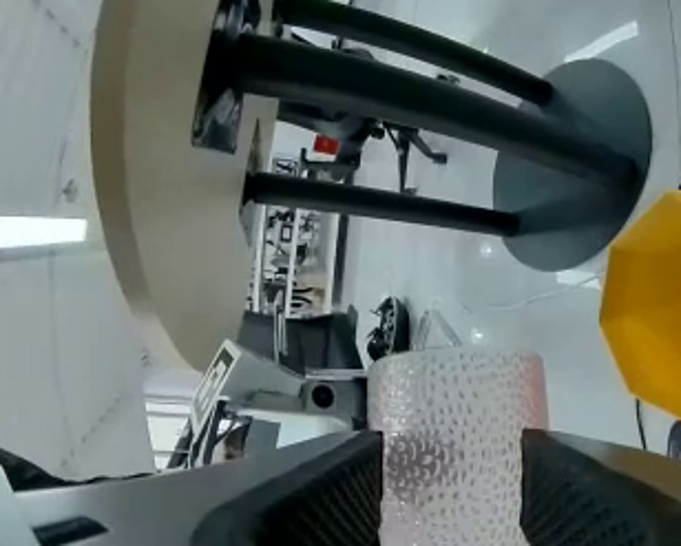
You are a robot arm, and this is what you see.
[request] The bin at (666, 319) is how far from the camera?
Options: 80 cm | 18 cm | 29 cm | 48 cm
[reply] 29 cm
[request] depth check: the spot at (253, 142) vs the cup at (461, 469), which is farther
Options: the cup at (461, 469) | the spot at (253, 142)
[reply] the spot at (253, 142)
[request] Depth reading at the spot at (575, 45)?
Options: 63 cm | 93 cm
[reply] 63 cm
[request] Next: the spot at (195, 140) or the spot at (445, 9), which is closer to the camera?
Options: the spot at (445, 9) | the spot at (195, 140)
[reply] the spot at (195, 140)
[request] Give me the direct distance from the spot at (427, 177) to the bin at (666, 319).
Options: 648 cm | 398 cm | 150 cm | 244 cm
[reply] 150 cm
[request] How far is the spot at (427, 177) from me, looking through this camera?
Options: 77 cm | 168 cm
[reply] 168 cm
